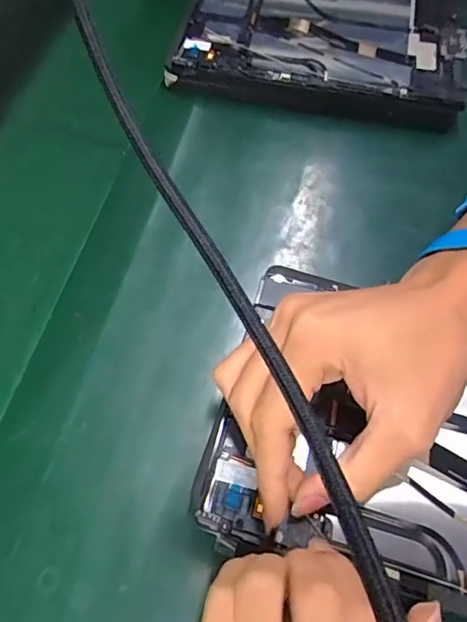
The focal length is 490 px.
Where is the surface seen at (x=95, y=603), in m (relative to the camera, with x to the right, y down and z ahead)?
(-0.072, 0.150, 0.267)

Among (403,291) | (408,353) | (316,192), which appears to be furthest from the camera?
(316,192)

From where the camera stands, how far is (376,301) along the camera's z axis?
24.8 centimetres

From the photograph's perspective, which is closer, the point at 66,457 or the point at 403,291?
the point at 403,291

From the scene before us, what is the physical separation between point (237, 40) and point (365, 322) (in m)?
0.304

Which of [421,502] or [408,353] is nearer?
[408,353]

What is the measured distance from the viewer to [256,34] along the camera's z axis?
1.354ft

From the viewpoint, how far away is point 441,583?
10.01 inches

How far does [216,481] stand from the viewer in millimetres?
269

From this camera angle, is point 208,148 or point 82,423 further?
point 208,148

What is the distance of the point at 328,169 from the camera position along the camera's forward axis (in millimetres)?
387

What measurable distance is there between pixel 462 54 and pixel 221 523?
403 mm

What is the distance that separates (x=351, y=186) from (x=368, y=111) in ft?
0.234

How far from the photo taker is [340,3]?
48.2cm

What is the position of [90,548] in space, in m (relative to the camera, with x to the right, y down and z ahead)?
(-0.078, 0.127, 0.278)

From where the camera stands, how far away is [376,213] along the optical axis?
0.371 metres

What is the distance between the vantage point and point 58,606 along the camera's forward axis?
0.872ft

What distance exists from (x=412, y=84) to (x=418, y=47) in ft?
0.176

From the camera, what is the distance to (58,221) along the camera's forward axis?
1.179ft

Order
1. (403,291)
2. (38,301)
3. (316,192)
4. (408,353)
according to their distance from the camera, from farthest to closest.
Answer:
(316,192), (38,301), (403,291), (408,353)

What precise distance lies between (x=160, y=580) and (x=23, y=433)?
0.367 ft

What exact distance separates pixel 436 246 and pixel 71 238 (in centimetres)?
24.4

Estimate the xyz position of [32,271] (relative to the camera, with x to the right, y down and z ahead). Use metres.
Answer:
(-0.145, -0.029, 0.347)
